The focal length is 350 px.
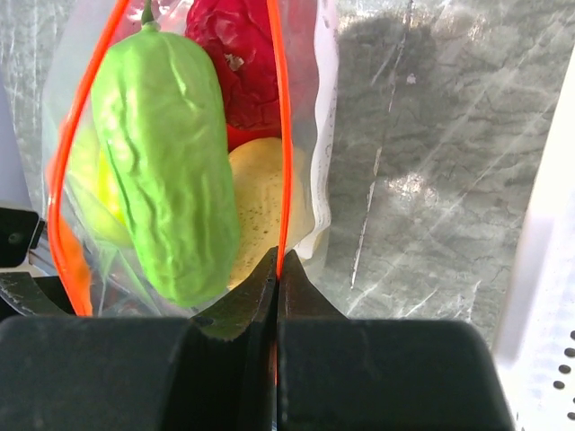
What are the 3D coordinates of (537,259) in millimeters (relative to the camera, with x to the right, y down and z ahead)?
(133, 25, 191)

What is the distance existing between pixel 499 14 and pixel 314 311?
0.571 feet

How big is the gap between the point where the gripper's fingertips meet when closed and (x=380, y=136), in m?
0.111

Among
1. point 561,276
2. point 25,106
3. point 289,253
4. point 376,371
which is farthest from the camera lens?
point 25,106

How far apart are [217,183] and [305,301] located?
5.7 cm

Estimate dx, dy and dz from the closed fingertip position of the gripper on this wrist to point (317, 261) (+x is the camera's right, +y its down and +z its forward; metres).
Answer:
(0.023, 0.018, 0.122)

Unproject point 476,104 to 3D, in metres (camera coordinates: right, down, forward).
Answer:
(0.096, -0.058, 0.185)

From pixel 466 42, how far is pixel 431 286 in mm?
145

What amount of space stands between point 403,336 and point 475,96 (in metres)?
0.188

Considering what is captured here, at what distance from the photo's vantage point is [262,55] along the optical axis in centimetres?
13.4

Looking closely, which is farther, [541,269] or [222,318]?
[541,269]

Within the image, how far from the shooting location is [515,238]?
195mm

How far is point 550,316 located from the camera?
19.1cm

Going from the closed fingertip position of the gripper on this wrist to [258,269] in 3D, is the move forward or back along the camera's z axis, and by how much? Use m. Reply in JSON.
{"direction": "back", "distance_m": 0.033}

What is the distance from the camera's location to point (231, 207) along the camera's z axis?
13.3cm

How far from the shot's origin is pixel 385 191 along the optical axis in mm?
226

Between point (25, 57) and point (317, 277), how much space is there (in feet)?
1.382

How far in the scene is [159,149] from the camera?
11.0cm

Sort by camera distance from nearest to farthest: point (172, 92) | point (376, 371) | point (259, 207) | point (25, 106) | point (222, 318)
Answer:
point (376, 371) < point (222, 318) < point (172, 92) < point (259, 207) < point (25, 106)

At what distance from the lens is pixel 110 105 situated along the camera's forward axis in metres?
0.106

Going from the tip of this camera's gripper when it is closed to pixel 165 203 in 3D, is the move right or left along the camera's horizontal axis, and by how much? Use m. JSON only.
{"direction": "left", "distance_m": 0.037}

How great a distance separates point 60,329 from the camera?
3.4 cm

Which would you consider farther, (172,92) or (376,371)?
(172,92)

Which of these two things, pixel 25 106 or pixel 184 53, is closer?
pixel 184 53

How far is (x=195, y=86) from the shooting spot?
0.114 metres

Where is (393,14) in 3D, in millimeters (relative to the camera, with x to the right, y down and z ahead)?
(55, -109, 192)

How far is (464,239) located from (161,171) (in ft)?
0.579
